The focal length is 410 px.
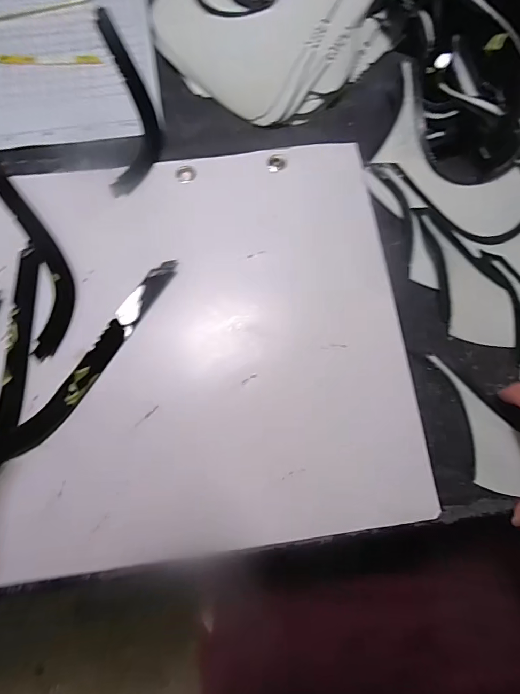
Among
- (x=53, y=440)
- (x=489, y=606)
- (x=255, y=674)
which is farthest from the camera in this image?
(x=489, y=606)

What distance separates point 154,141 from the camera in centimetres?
36.5

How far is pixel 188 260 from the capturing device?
33.5cm

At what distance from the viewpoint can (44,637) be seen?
2.997 feet

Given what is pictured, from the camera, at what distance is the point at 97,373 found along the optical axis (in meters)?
0.30

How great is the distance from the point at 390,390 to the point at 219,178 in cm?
23.1

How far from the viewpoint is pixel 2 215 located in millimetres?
336

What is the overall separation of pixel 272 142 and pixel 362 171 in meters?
0.09

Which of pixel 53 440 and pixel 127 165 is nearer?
pixel 53 440

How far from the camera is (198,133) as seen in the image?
369 mm

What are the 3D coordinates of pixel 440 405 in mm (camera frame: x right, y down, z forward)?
(135, 44, 307)

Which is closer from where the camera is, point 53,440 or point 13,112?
point 53,440

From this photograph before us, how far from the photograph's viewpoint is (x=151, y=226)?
0.34 metres

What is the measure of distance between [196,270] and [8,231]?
6.22 inches

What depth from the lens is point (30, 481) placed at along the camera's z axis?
280mm

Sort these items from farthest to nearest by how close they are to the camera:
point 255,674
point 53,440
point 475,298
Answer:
point 255,674, point 475,298, point 53,440

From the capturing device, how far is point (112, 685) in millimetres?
922

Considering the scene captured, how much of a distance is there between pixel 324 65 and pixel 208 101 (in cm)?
10.8

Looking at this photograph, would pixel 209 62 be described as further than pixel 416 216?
Yes

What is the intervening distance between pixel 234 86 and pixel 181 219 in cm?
14.1

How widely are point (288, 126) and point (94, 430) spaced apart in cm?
31.2

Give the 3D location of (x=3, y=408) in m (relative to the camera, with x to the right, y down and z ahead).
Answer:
(-0.189, 0.045, 0.294)

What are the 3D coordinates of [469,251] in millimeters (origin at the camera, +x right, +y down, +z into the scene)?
(164, -74, 322)
